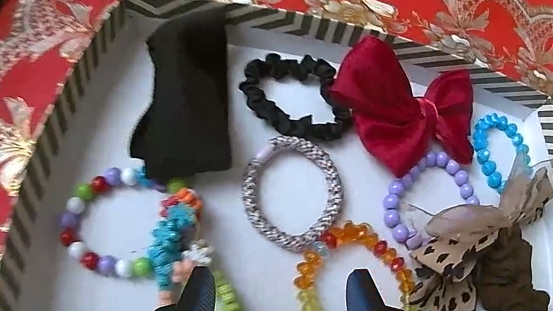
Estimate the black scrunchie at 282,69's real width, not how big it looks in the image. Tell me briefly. Somewhere near 2.5 inches.
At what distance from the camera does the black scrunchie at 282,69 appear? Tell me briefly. Approximately 8.5 inches.
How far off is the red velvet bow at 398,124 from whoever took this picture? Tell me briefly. The camera is 7.9 inches from the red velvet bow at 398,124.
